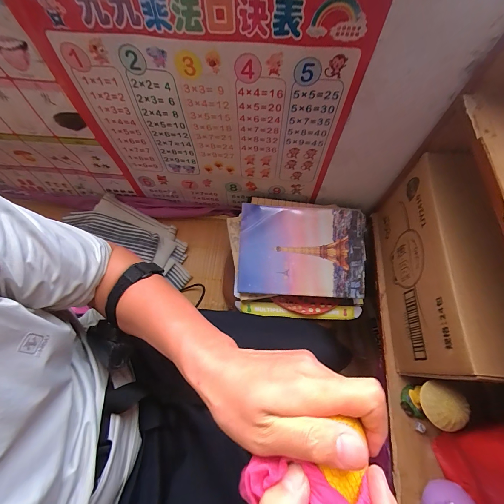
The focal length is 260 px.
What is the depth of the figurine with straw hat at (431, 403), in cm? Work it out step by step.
Opposite edges: (402, 389), (469, 419)
Physical span ≈ 11.6 cm
Span in pixels = sqrt((469 - 402)^2 + (419 - 389)^2) = 73 px
Depth = focal length * physical span / span in pixels = 260 * 11.6 / 73 = 41.3 cm
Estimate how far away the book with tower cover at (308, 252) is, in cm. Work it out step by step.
Opposite edges: (238, 252), (365, 252)
Physical span ≈ 26.0 cm
Span in pixels = 365 - 238 = 127 px
Depth = focal length * physical span / span in pixels = 260 * 26.0 / 127 = 53.2 cm
